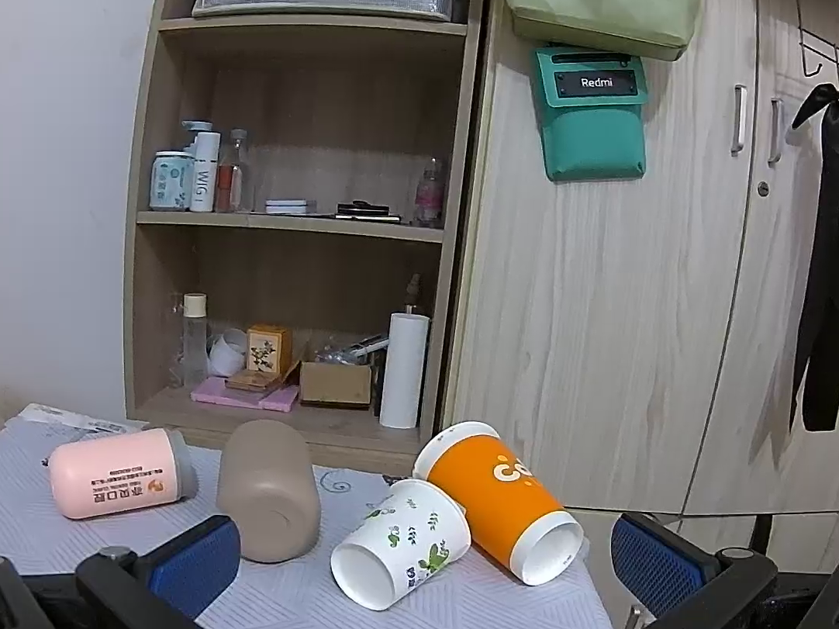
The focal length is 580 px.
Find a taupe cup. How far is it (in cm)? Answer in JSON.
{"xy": [269, 493], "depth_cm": 37.4}
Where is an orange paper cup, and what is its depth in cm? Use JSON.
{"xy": [515, 517], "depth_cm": 40.6}
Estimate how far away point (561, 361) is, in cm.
75.7
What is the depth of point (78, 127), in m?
1.021
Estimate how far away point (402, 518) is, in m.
0.375
